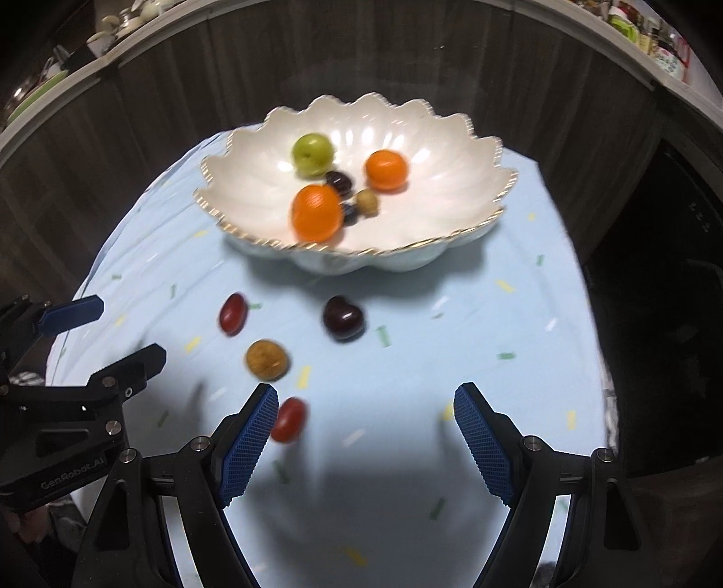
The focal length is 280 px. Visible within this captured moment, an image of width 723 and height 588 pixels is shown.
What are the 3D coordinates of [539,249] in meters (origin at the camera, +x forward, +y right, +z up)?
(0.229, 0.169, 0.061)

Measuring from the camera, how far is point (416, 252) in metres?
0.153

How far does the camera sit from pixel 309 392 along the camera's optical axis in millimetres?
171

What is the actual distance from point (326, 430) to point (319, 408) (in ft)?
0.048

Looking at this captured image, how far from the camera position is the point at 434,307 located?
20.2 cm

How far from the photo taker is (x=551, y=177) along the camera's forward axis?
49.1 centimetres

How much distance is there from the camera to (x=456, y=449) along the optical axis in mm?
150

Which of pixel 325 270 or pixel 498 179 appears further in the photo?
pixel 498 179

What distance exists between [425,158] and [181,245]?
285mm

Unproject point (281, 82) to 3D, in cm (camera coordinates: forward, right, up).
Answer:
(41.8, -17.7, 48.4)

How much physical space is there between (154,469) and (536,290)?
267 millimetres

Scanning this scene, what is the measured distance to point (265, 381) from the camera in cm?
17.5

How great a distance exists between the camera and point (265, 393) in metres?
0.101

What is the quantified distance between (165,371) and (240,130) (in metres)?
0.258

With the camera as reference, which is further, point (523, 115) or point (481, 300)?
point (523, 115)

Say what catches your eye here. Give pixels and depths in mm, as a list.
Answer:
- red grape tomato [288, 419]: 150 mm

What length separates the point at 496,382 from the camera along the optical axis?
171 millimetres

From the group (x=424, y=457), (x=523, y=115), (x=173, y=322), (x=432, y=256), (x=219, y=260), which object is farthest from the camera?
(x=523, y=115)
